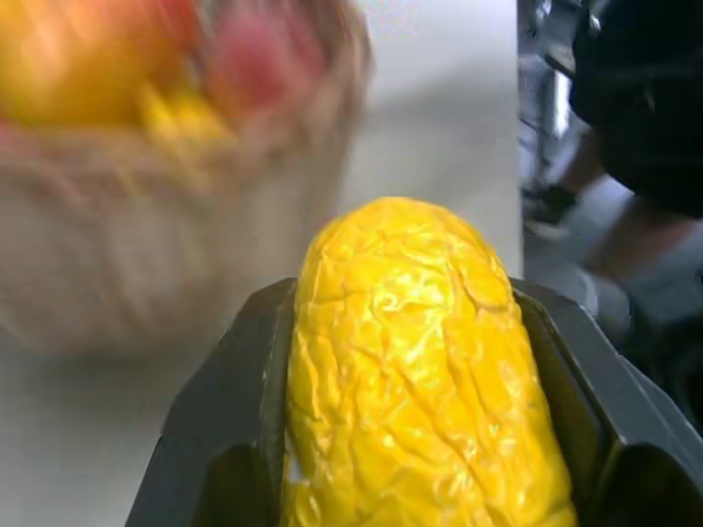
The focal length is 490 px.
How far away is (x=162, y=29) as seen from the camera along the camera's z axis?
18.0 centimetres

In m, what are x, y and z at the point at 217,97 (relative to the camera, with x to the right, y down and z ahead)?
(-0.055, -0.068, 0.196)

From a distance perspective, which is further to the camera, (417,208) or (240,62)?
(240,62)

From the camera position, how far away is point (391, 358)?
0.06 m

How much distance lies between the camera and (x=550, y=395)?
0.07 metres

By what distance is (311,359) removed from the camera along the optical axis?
0.214ft

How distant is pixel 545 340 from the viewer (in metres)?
0.07

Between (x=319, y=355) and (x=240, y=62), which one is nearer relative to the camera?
(x=319, y=355)

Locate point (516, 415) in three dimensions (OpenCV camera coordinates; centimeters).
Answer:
(2.0, 1.9, 6.1)

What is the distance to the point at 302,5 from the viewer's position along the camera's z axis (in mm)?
205

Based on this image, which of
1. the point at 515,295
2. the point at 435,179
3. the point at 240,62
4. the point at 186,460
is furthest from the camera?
the point at 435,179

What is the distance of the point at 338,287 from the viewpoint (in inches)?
2.76

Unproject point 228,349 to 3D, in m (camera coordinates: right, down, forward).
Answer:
(-0.017, 0.012, 0.066)

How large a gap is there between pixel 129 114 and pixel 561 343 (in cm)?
16.9

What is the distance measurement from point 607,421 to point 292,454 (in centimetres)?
3.8

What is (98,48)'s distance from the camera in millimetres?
163

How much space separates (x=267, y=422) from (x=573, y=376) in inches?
1.54

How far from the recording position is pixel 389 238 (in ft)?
0.25

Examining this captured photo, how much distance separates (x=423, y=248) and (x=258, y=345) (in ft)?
0.09

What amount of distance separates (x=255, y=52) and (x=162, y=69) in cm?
3.7

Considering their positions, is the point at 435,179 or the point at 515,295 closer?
the point at 515,295

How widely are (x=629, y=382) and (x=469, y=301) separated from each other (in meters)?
0.02

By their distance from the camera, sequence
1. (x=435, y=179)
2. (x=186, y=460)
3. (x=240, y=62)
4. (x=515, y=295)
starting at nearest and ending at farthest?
(x=186, y=460) → (x=515, y=295) → (x=240, y=62) → (x=435, y=179)
